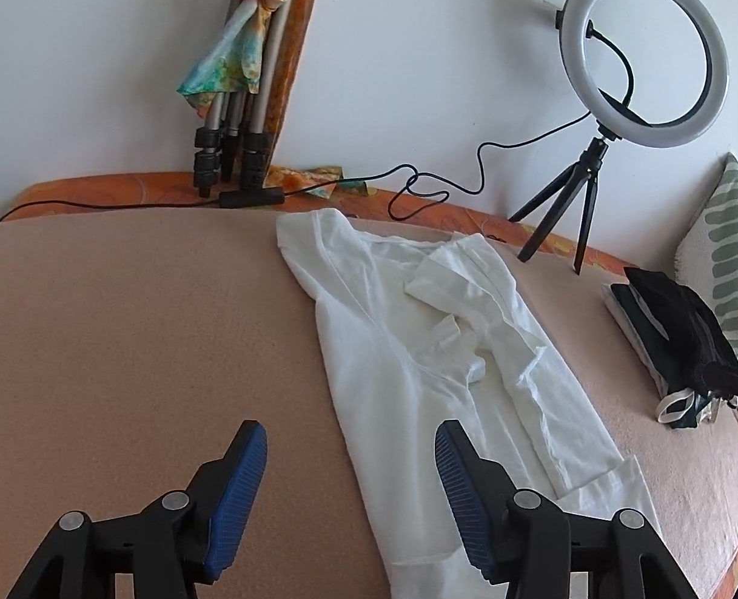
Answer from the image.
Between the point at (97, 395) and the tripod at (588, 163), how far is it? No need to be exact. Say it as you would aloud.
Fifty-seven centimetres

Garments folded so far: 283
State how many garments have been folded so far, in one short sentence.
So far, 283 garments have been folded.

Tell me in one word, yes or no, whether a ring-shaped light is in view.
Yes

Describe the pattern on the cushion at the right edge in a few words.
green rounded shapes on white

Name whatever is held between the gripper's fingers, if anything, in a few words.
nothing

